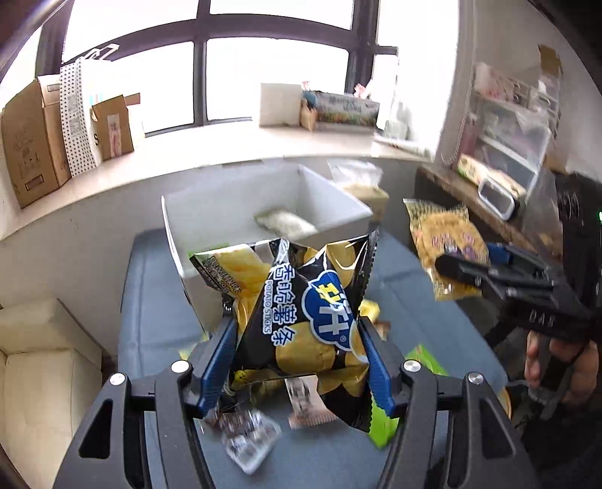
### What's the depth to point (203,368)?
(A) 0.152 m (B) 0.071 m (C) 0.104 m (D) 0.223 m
(B) 0.071 m

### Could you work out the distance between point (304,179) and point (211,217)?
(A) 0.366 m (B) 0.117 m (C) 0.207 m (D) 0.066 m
(C) 0.207 m

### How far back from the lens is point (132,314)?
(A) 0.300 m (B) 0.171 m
(A) 0.300 m

